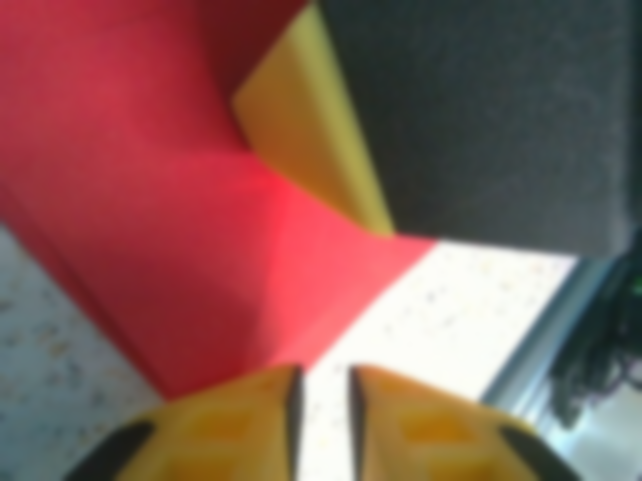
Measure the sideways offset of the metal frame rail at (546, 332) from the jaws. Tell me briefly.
Should be 13.5 cm right.
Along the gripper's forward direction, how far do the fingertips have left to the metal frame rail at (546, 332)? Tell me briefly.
Approx. 12.1 cm.
